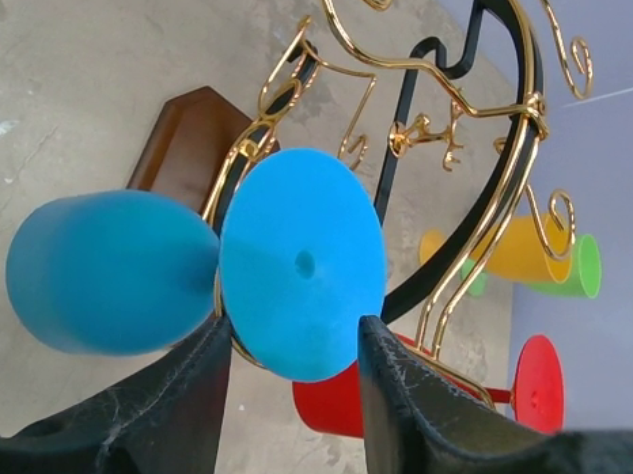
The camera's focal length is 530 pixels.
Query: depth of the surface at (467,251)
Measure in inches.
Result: around 9.3 inches
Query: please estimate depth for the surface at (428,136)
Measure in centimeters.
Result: around 30.1 centimeters
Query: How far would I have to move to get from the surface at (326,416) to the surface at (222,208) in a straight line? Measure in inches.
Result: around 7.3 inches
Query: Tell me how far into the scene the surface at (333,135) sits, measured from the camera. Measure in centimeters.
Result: around 58.9 centimeters
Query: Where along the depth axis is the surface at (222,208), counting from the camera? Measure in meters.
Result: around 0.439 meters
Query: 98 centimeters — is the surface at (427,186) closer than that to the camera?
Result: yes
